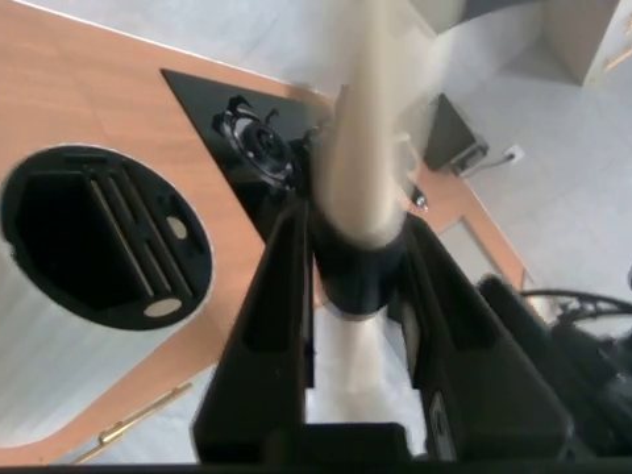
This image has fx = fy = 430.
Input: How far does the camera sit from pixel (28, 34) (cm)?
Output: That's 59.6 cm.
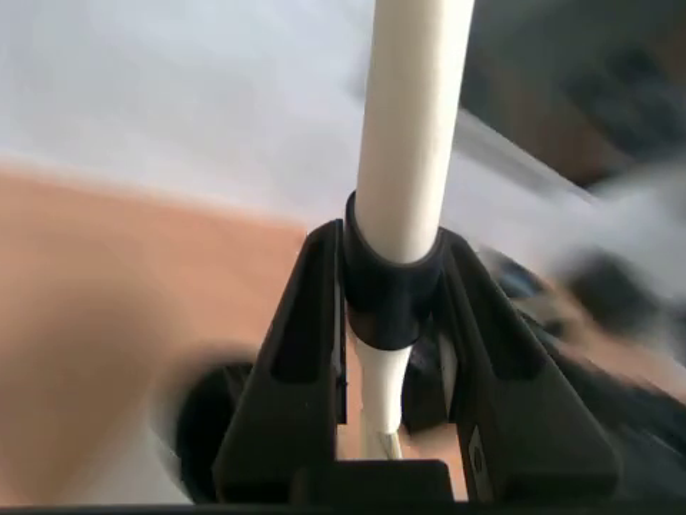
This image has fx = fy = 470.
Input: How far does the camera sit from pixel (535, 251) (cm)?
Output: That's 120.7 cm.
